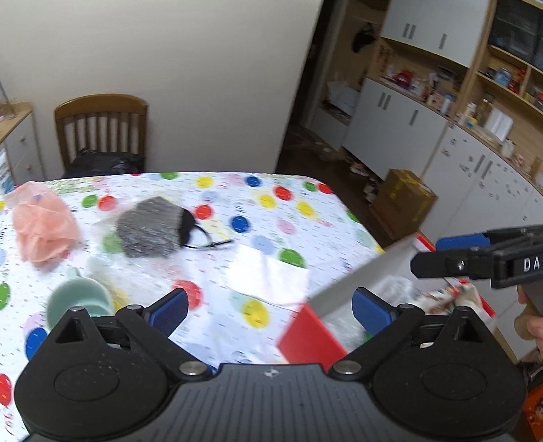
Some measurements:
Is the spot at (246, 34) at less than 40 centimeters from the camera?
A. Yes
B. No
B.
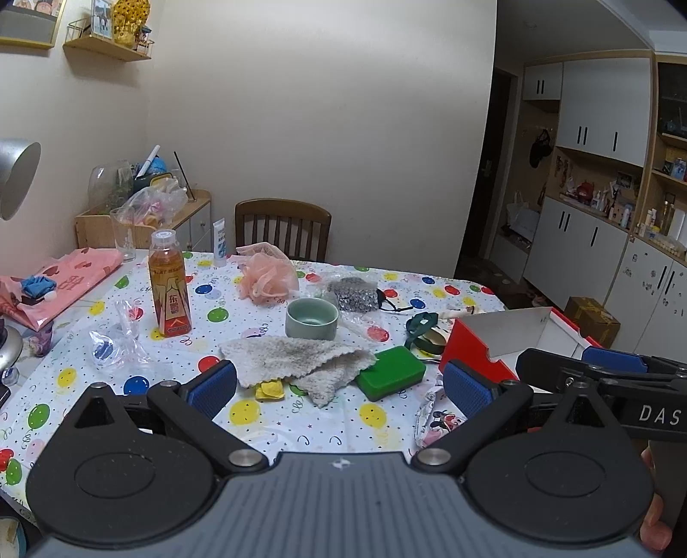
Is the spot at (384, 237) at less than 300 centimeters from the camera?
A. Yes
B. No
A.
